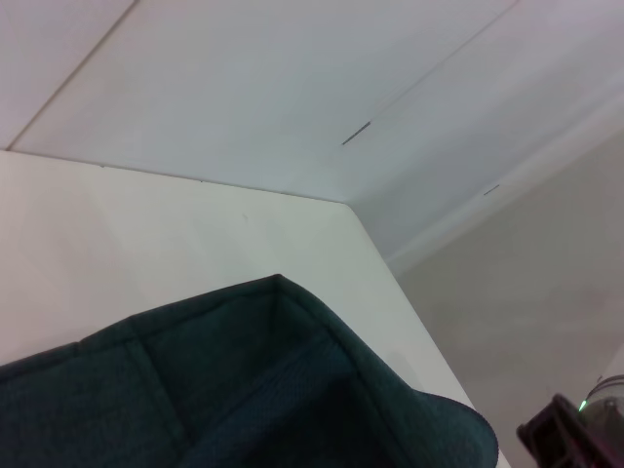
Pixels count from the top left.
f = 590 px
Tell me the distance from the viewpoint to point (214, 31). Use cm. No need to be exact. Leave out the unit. 43
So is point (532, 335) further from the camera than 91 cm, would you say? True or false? True.
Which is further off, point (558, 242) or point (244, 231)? point (558, 242)
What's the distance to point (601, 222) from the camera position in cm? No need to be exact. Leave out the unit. 149
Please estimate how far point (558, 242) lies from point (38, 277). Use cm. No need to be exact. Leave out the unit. 140
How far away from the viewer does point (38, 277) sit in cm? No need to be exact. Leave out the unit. 40
